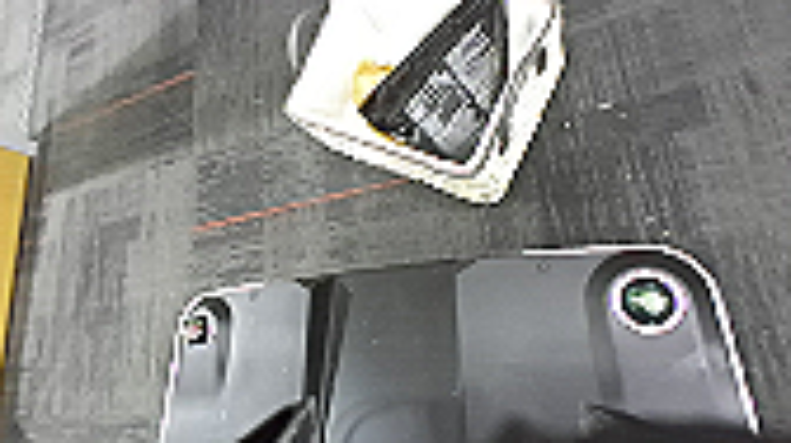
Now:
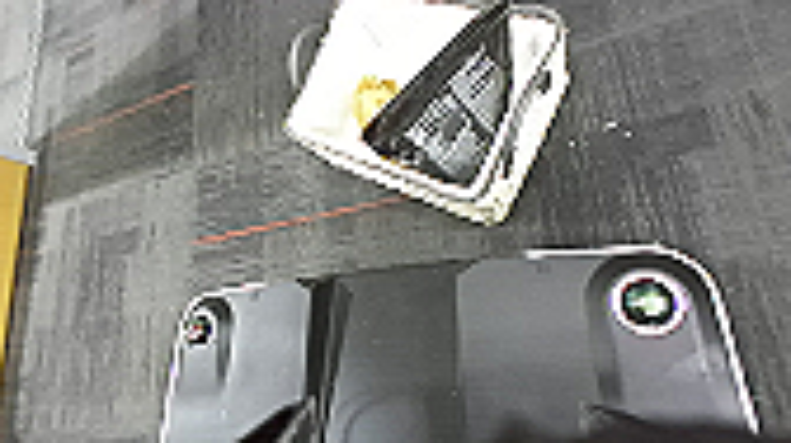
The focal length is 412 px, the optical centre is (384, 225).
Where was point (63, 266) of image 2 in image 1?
[64, 255]
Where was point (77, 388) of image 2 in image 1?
[77, 374]
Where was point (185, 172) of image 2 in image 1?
[185, 160]
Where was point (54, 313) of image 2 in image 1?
[54, 301]
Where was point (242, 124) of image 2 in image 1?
[242, 111]
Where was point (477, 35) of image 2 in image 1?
[473, 11]
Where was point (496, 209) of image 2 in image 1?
[492, 186]
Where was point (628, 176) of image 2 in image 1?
[623, 154]
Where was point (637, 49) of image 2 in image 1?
[632, 30]
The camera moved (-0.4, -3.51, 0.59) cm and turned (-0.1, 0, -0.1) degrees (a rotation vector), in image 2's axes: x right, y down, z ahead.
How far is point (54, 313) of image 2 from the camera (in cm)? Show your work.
Match in image 1: (54, 301)
Lens distortion: small
With the camera's turn undone = (54, 301) rotated by (0.1, 0, 0.1) degrees = (54, 300)
Parallax in y = 300 − 313 = -13 px
Pixels from centre = 300 − 225 = 75 px
Depth = (focal length × move down − pixels from centre × move ahead) ÷ parallax = (412 × (-3.51) − 75 × 0.59) ÷ (-13) = (-1446.12 − 44.25) ÷ (-13) = -1490.37 ÷ (-13) = 114.6 cm
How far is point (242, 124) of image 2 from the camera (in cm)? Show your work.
Match in image 1: (242, 111)
Lens distortion: small
With the camera's turn undone = (242, 111) rotated by (0.1, 0, 0.1) degrees = (242, 110)
Parallax in y = 110 − 124 = -14 px
Pixels from centre = 110 − 225 = -115 px
Depth = (focal length × move down − pixels from centre × move ahead) ÷ parallax = (412 × (-3.51) − (-115) × 0.59) ÷ (-14) = (-1446.12 − (-67.85)) ÷ (-14) = -1378.27 ÷ (-14) = 98.4 cm
